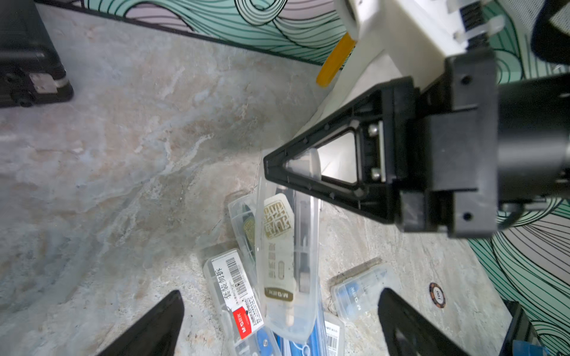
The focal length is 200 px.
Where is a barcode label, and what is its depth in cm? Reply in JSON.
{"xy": [230, 275], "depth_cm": 21.6}
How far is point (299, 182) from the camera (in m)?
0.129
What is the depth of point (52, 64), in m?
0.189
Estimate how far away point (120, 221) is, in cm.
20.9
